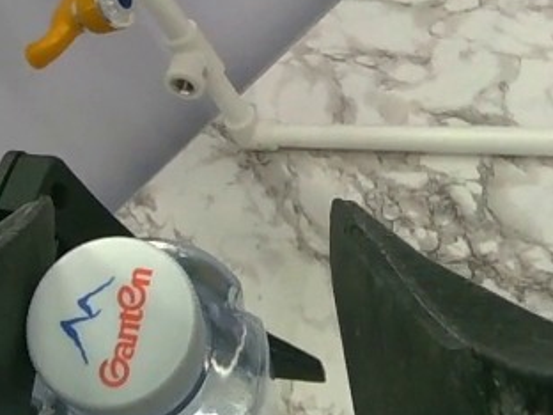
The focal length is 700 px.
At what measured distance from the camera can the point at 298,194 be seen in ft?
2.309

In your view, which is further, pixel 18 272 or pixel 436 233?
pixel 436 233

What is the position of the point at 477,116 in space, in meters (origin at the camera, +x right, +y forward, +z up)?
(0.192, 0.676, 0.088)

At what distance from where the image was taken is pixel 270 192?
71.9 centimetres

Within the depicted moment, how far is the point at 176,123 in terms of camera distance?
0.822 meters

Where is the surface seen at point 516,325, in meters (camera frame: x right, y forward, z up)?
(0.027, 0.084, -0.013)

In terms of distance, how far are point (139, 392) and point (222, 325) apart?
5.0cm

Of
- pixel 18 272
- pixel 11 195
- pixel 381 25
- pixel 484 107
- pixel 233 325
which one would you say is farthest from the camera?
pixel 381 25

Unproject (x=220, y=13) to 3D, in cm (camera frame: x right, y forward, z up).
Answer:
(-6.5, 78.7, 22.5)

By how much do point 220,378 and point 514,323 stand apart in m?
0.091

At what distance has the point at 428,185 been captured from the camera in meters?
0.655

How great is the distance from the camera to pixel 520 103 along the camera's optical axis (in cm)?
66.5

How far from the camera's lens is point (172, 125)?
0.820 meters

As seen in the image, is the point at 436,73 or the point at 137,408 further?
the point at 436,73

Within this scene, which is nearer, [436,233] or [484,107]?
[436,233]

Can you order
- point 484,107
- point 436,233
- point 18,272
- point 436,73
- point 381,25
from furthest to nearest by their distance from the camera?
point 381,25, point 436,73, point 484,107, point 436,233, point 18,272

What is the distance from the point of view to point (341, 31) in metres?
0.812

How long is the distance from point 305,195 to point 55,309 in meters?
0.585

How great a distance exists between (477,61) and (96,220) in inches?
23.00

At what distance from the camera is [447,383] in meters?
0.078

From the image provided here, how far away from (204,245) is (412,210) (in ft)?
0.691

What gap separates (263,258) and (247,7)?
31.2 cm

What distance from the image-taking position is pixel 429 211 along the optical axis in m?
0.640
